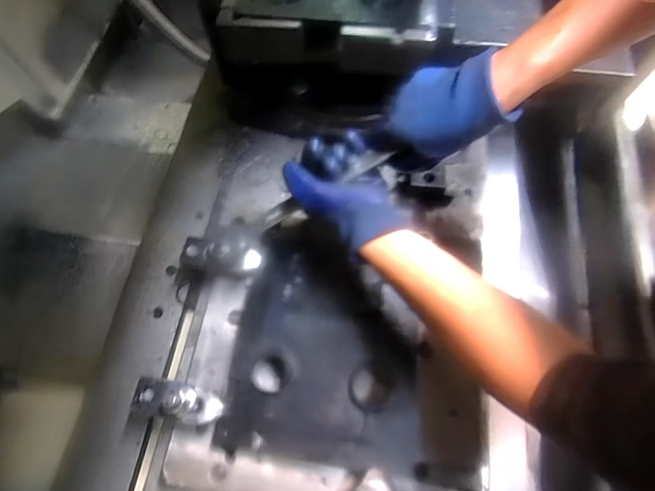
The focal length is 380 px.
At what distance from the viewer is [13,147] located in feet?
3.304

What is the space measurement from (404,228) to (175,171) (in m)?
0.389

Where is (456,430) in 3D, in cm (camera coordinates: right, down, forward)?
(14.7, 21.2, 42.8)

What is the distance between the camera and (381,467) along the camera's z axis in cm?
39.6

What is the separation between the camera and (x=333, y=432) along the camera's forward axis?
40.9 cm

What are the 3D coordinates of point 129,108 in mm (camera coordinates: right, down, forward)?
(-690, -476, 1311)

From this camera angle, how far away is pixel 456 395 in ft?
1.447

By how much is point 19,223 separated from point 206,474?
31.28 inches

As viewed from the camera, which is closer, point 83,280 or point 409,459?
point 409,459

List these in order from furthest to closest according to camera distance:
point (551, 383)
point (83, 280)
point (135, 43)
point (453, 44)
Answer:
1. point (135, 43)
2. point (83, 280)
3. point (453, 44)
4. point (551, 383)

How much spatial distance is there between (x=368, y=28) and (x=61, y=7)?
124.7 centimetres

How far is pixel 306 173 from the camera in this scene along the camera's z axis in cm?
41.0

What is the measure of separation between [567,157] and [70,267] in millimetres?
1176

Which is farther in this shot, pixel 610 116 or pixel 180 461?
pixel 610 116

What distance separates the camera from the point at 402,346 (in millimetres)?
449

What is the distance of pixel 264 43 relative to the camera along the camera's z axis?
1.468 feet

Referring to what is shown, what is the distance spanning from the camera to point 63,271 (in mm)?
846

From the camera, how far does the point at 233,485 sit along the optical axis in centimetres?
40.7

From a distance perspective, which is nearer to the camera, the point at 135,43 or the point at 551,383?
the point at 551,383

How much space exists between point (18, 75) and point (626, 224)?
1633 millimetres

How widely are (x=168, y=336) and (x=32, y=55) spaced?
3.666 feet

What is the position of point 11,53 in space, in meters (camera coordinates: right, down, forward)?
(-0.882, -0.535, 1.051)

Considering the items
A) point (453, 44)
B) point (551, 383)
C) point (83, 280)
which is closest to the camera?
point (551, 383)
